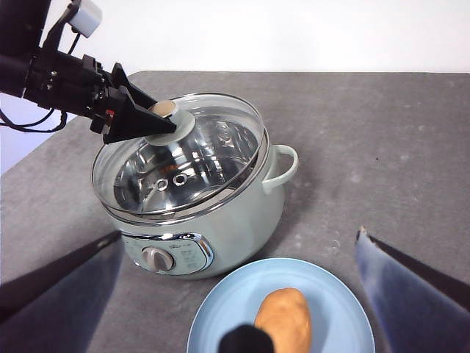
Between the lid located at (165, 173) and the orange-brown oval potato located at (283, 316), the end-of-arm tool is nearest to the orange-brown oval potato.
Seen from the wrist camera, the plate located at (340, 323) sits off the gripper axis vertically, at 21.6 centimeters down.
The plate located at (340, 323) has a depth from the camera of 37.3 centimeters.
The lateral move that lines the hand up with the plate located at (340, 323) is 11.2 centimeters right.
